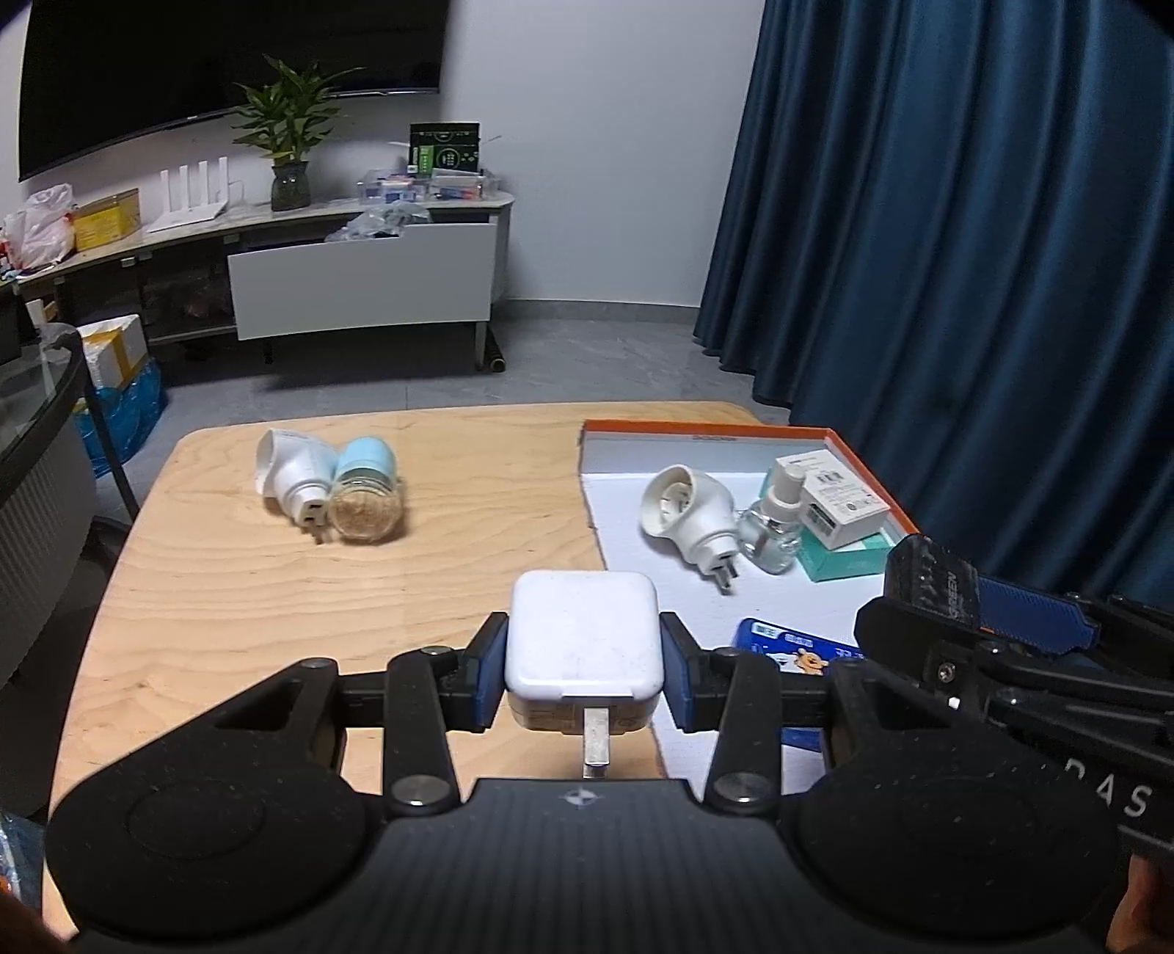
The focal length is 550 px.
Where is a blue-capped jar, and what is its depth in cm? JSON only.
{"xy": [365, 492], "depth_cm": 31.7}
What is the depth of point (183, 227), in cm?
92.6
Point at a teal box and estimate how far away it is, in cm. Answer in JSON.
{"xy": [844, 562], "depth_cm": 34.4}
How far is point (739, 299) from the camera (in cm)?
140.1
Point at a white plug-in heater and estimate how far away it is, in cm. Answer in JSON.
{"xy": [687, 518], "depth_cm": 33.2}
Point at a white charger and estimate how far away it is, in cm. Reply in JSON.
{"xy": [584, 635], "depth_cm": 13.1}
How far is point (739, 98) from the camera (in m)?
1.245
